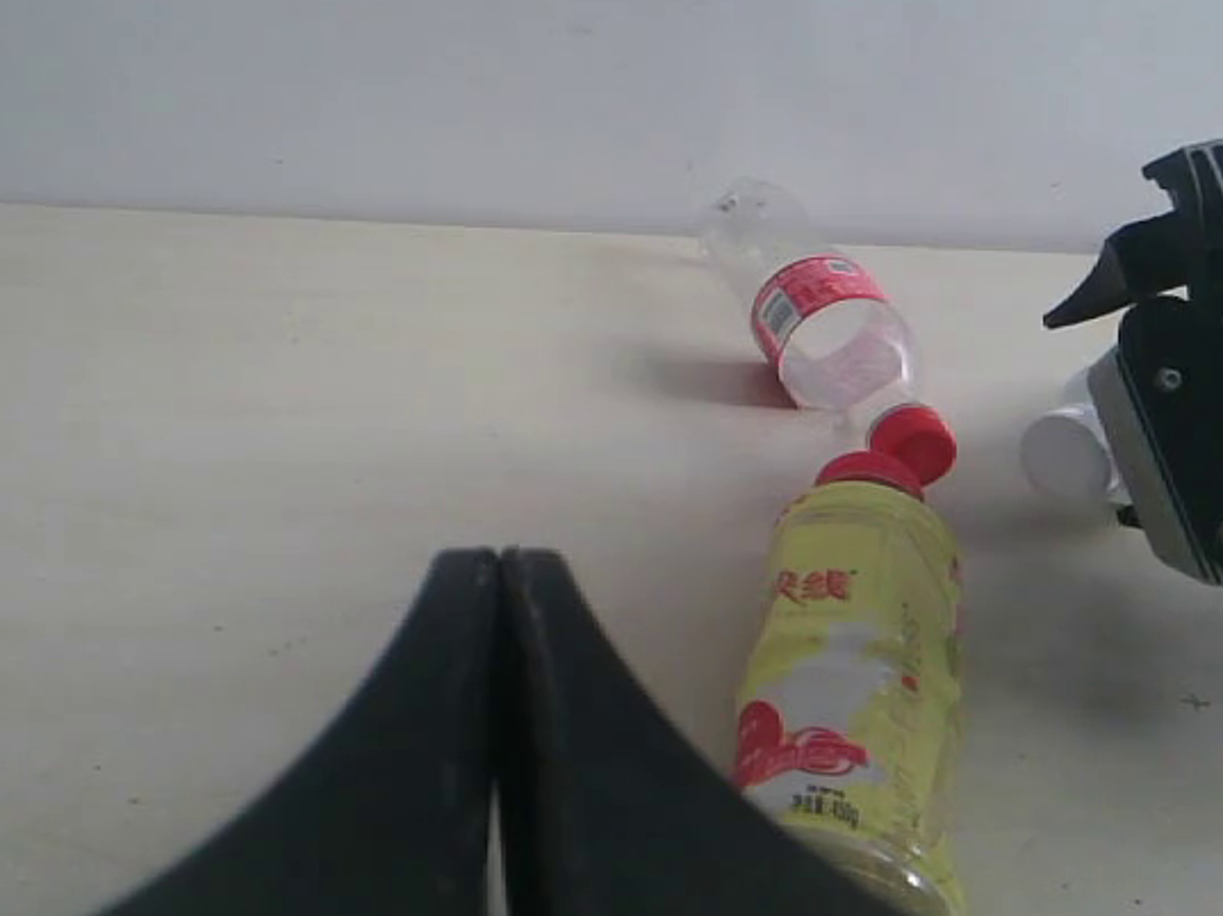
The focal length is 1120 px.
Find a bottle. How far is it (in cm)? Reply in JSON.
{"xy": [852, 680], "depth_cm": 31.0}
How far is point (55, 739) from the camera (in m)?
0.339
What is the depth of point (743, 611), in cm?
41.6
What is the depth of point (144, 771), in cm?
33.2
